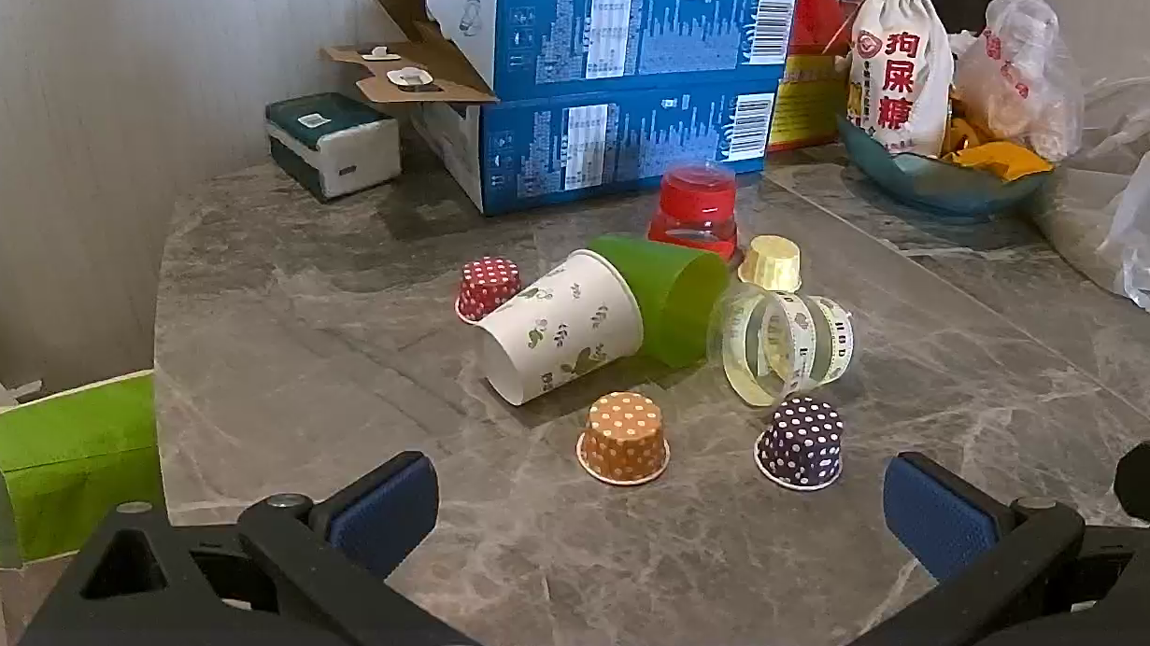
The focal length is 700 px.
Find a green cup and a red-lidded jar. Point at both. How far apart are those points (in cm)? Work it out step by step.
Green cup: pixel (674, 295), depth ≈ 39.7 cm
Red-lidded jar: pixel (694, 209), depth ≈ 50.0 cm
Offset in the image plane ≈ 6.5 cm
Depth offset = 50.0 - 39.7 = 10.3 cm
Straight-line distance = √(offset in the image plane² + depth offset²) = √(6.5² + 10.3²) = 12.2 cm
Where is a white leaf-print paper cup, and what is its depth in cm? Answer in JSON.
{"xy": [560, 326], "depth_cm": 36.9}
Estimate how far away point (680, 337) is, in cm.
41.3
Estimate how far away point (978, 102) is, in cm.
63.6
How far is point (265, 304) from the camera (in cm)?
43.7
